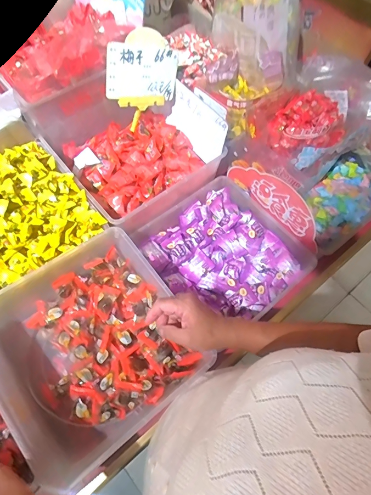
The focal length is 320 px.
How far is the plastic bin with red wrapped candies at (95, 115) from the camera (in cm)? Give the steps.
Edge pixels: (20, 101), (216, 173)
Actual size ~ 45.0 cm
Apparent size = sqrt((216 - 20)**2 + (173 - 101)**2) = 209 px
Distance = focal length * actual size / apparent size = 320 * 45.0 / 209 = 68.9 cm
